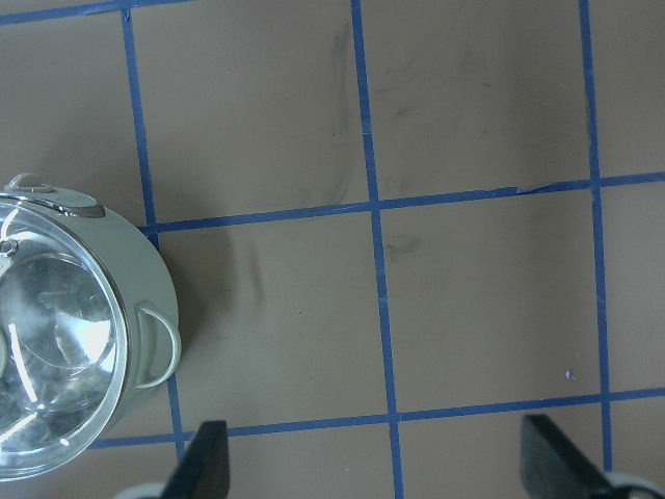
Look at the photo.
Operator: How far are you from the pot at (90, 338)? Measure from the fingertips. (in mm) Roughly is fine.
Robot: roughly 421 millimeters
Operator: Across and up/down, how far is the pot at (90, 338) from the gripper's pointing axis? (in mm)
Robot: left by 261 millimeters, then down by 62 millimeters
